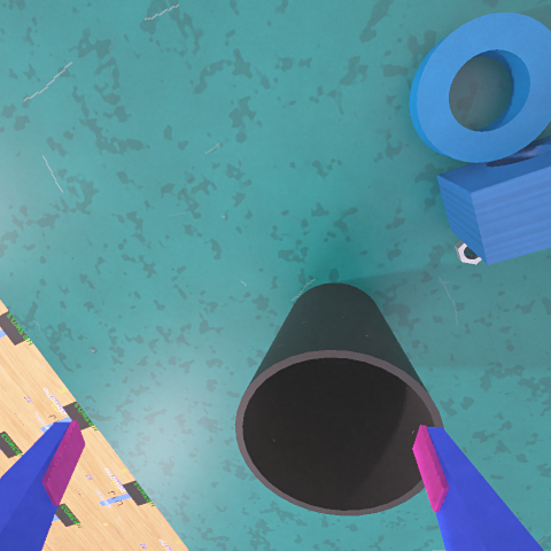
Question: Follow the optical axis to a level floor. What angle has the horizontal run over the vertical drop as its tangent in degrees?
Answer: 22 degrees

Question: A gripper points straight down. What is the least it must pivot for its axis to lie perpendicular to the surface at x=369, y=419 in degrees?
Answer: 83 degrees

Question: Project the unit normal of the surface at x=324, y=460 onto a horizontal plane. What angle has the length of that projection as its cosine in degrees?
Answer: 7 degrees

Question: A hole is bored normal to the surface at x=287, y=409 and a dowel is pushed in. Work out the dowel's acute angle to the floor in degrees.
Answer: 7 degrees

